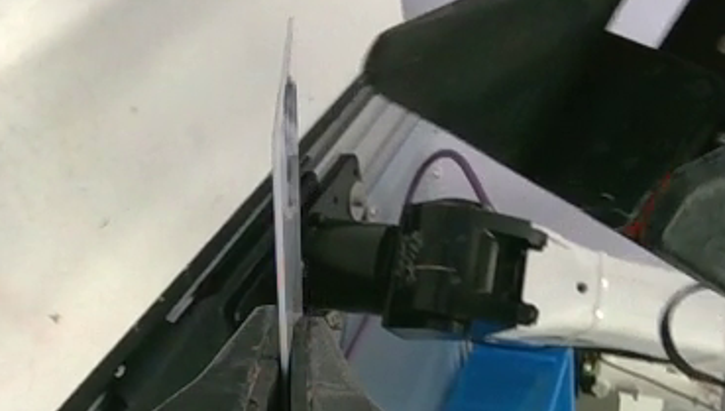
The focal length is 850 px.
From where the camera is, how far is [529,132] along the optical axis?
0.244 m

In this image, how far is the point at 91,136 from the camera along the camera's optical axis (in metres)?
0.378

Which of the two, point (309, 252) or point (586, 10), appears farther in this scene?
point (309, 252)

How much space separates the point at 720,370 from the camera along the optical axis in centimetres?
52.7

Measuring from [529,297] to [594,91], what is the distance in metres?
0.276

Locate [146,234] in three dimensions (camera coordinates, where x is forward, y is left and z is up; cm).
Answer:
(41.9, 10.8, -1.5)

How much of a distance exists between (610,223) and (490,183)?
24.97 inches

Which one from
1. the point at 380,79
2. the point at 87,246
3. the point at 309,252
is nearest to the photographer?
the point at 380,79

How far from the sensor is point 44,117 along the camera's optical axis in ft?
1.148

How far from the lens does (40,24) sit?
34.6 centimetres

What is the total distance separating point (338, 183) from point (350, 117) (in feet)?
0.207

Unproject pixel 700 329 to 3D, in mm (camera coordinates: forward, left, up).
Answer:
(517, -202, -75)

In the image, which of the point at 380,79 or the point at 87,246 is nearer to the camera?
the point at 380,79

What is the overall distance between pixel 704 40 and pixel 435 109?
8.4cm

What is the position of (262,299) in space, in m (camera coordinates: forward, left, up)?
(0.521, 0.062, -0.058)

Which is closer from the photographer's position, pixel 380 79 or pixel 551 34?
pixel 380 79

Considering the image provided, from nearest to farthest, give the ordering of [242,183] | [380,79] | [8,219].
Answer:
[380,79] < [8,219] < [242,183]

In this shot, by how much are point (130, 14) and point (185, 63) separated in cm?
4.9

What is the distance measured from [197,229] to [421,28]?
0.279 metres

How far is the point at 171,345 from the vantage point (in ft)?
1.458

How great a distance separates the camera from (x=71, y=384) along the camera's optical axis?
37.2 centimetres

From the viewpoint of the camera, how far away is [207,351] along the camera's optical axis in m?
0.468

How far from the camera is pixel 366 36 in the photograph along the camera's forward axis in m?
0.671
